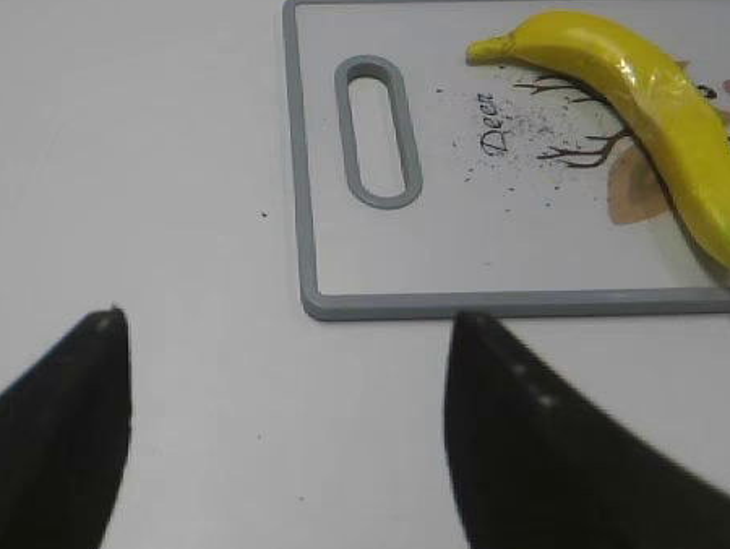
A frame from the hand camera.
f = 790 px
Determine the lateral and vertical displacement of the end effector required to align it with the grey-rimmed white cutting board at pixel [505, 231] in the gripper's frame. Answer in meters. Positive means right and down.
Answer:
0.110, 0.099
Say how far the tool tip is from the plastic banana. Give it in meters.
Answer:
0.375
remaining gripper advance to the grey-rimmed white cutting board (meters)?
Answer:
0.256
